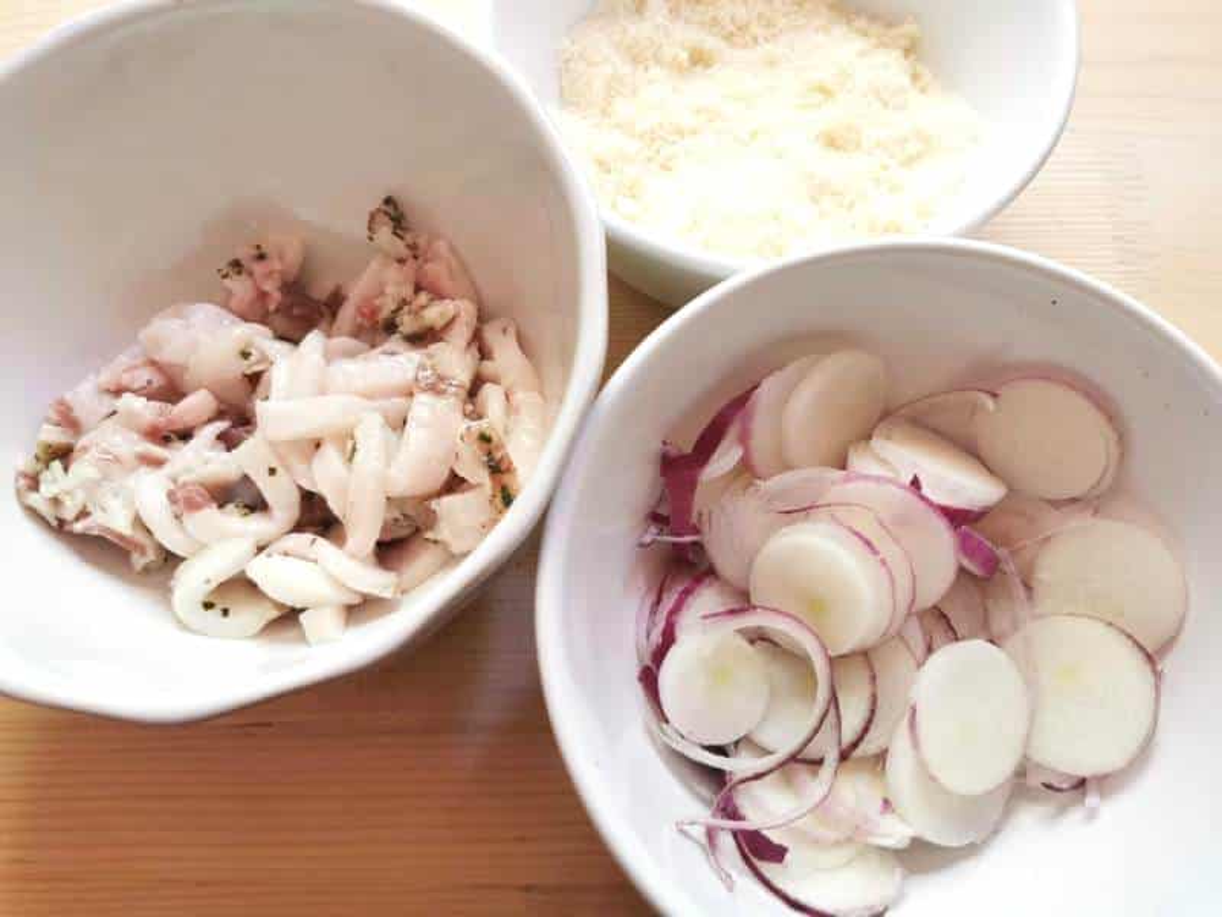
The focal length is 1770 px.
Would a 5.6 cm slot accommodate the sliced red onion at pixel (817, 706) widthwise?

Yes

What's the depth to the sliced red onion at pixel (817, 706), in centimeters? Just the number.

37.0

